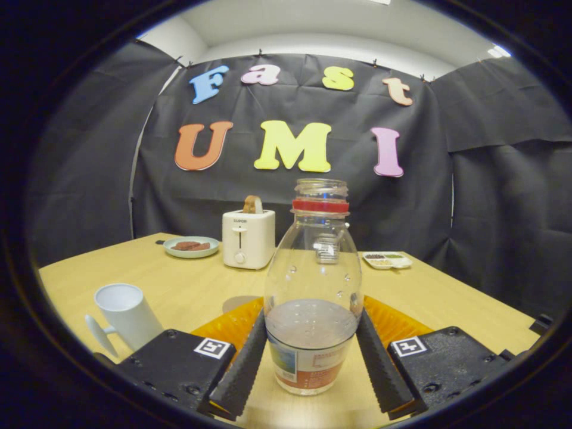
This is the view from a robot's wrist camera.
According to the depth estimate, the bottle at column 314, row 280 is 94 mm from the camera.
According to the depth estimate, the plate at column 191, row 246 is 623 mm from the camera.
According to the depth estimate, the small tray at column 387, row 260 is 572 mm from the camera.
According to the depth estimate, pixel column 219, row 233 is 873 mm from the camera.
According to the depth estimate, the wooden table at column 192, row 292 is 338 mm from the camera.
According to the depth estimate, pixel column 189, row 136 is 905 mm from the camera.
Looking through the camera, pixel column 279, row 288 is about 101 mm away.
